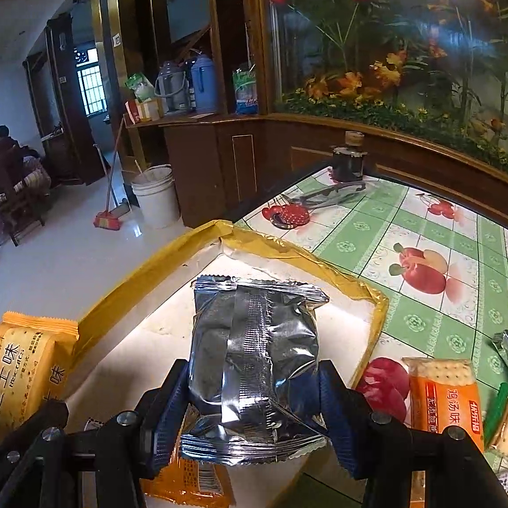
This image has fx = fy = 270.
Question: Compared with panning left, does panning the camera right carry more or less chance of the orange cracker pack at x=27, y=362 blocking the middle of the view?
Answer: Less

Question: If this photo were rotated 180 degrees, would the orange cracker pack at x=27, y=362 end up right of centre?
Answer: Yes

